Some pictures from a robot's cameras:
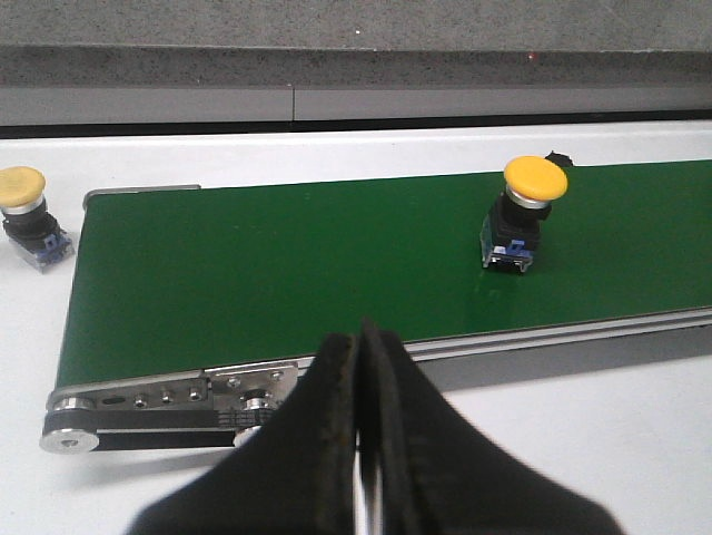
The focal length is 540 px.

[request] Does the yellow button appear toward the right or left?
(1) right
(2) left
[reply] 1
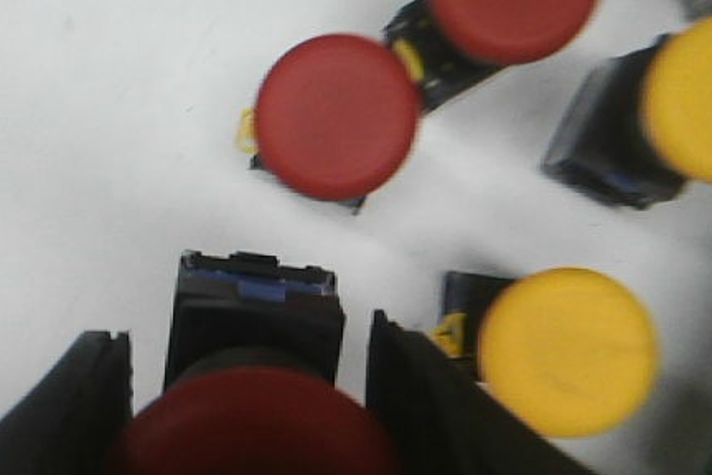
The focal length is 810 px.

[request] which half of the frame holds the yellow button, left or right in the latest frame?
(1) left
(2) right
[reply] 2
